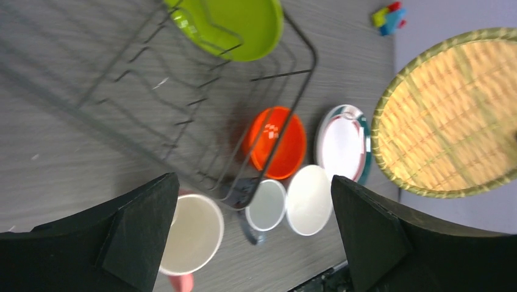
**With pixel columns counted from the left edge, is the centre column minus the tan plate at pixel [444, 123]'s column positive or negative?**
Negative.

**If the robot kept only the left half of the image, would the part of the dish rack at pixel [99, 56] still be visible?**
Yes.

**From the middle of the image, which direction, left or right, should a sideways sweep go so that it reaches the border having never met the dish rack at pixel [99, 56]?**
Right.

